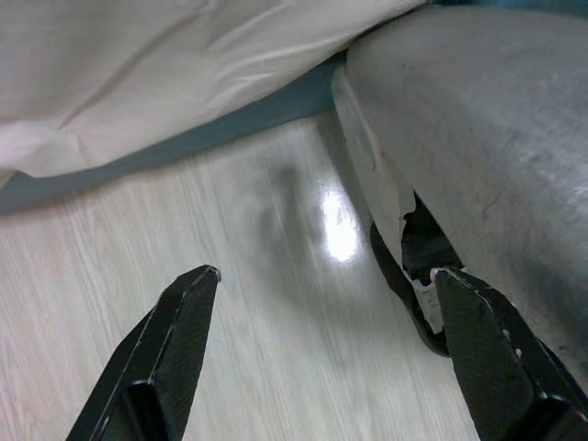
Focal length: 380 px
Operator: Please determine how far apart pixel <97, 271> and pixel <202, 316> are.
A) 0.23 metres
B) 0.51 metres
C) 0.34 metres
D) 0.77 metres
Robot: B)
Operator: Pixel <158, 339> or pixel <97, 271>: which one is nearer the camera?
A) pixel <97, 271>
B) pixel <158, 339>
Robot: B)
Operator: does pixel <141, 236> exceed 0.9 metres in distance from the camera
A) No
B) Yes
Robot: A)
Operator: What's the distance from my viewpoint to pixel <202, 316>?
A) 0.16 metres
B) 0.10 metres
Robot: B)
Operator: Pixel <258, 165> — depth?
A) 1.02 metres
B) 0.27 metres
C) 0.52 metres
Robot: C)
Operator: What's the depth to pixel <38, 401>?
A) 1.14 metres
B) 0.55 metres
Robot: B)
